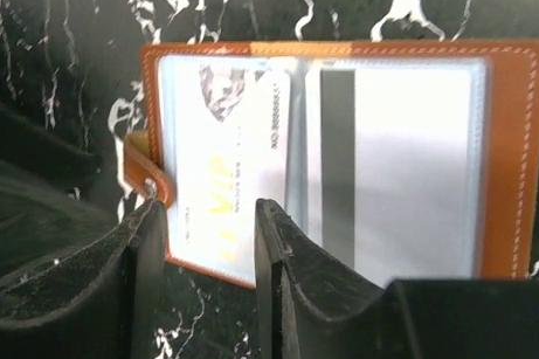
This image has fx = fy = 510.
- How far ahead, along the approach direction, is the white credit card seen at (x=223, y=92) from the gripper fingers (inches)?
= 2.5
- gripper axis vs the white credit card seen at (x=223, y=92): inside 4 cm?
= Yes.
